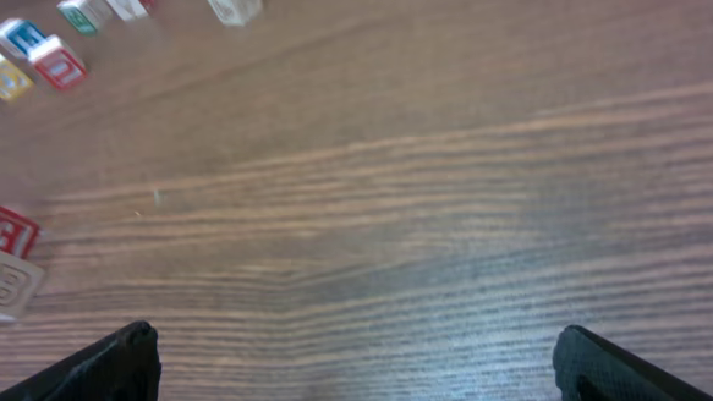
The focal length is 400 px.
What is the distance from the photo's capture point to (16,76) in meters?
0.386

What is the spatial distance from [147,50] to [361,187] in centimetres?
28.7

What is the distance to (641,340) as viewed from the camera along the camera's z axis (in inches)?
5.02

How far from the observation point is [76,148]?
302 millimetres

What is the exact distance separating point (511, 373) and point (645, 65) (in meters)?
0.164

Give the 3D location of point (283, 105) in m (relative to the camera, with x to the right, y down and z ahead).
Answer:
(-0.047, -0.061, 0.257)

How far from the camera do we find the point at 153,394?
9.4 cm

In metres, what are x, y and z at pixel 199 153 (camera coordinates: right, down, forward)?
(-0.100, -0.030, 0.255)

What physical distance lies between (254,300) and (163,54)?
0.272m

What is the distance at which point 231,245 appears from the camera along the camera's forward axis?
0.668 ft

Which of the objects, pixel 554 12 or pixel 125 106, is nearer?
pixel 554 12

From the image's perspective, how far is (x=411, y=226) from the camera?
0.178 meters

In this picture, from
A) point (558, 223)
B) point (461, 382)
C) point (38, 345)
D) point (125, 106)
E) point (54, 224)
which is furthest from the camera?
point (125, 106)

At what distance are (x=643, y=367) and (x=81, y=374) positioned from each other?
10.0cm

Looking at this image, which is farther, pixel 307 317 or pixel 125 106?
pixel 125 106

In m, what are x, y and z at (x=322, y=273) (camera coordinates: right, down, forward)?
(-0.015, 0.033, 0.178)

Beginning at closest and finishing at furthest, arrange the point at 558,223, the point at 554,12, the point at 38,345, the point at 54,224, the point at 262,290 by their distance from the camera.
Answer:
the point at 558,223 → the point at 262,290 → the point at 38,345 → the point at 554,12 → the point at 54,224

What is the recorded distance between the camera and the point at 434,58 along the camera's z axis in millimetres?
240

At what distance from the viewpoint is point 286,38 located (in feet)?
0.997

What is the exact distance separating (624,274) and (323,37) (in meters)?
0.241

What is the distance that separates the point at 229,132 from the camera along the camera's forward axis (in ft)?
0.845

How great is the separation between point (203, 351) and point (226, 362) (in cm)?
1.4

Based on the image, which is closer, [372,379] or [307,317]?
[372,379]
